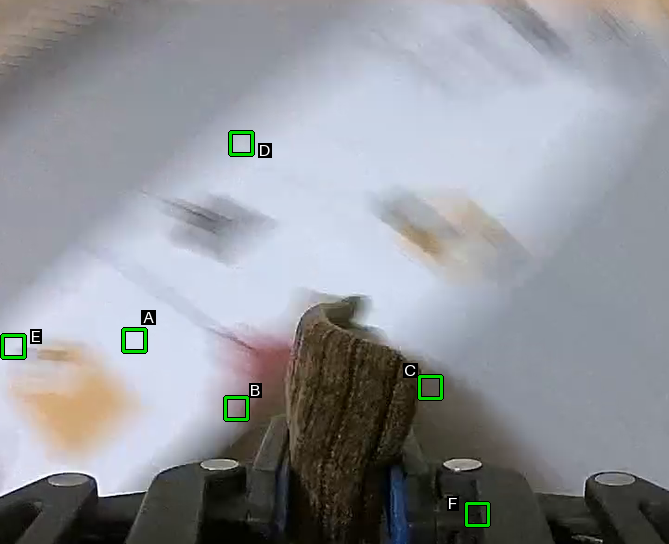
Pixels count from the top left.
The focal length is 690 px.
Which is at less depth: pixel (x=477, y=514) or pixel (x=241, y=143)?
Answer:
Pixel (x=477, y=514).
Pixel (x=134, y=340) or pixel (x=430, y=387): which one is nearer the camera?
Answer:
Pixel (x=430, y=387).
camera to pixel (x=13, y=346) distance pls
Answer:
Approximately 48.2 centimetres.
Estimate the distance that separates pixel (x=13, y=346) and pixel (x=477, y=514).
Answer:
Approximately 47.5 centimetres.
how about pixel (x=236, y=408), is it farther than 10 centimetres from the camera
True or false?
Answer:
True.
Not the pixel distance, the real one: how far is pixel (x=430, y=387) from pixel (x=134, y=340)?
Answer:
Approximately 20.9 centimetres.
